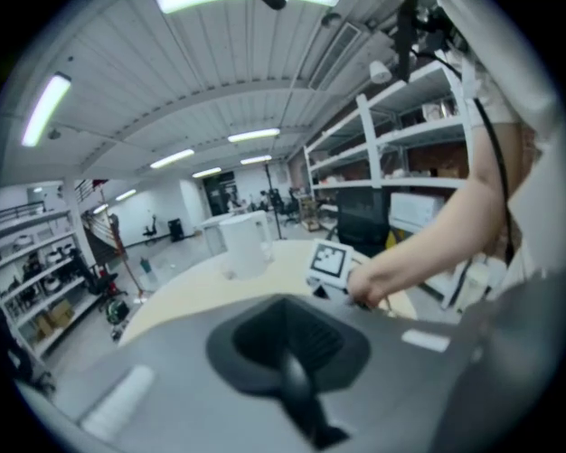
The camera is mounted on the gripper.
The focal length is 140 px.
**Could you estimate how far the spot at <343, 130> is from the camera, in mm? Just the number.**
1763

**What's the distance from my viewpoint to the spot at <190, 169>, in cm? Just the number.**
457.1

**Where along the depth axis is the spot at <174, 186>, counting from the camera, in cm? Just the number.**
390.2

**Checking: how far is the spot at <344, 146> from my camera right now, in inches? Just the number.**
95.6

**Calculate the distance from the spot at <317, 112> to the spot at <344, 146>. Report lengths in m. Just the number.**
1.373

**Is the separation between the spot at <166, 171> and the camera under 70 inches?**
No.

